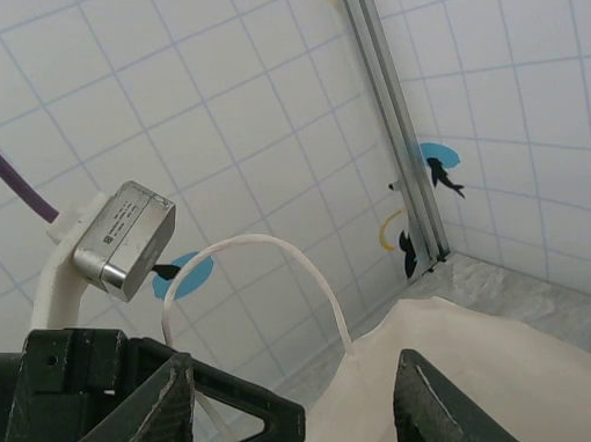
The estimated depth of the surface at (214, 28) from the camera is 53.2 centimeters.
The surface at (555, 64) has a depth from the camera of 44.9 centimeters.
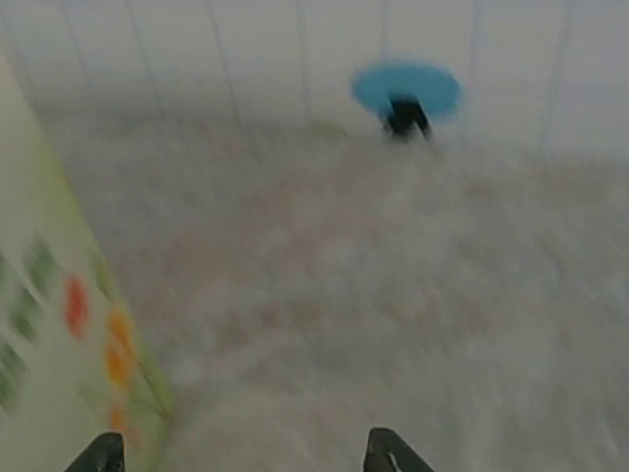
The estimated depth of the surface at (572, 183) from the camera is 51.6 centimeters.
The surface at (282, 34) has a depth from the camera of 55.0 centimeters.
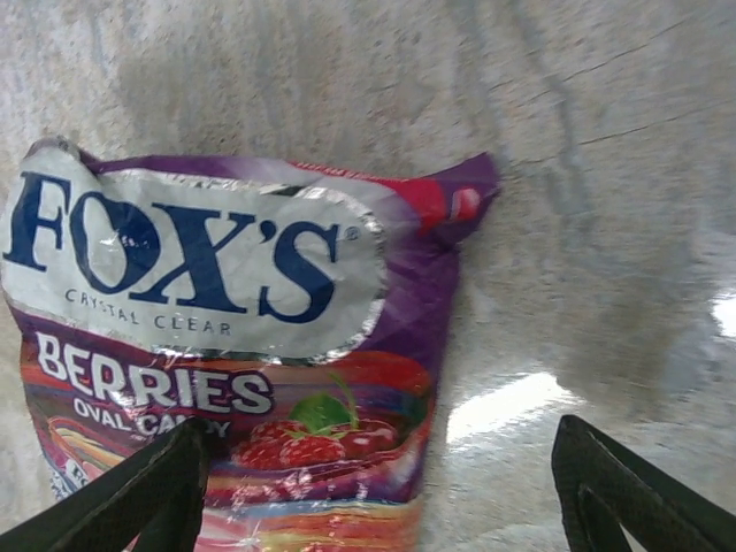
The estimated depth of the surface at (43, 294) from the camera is 9.2 centimeters.
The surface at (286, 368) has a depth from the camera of 9.0 centimeters.
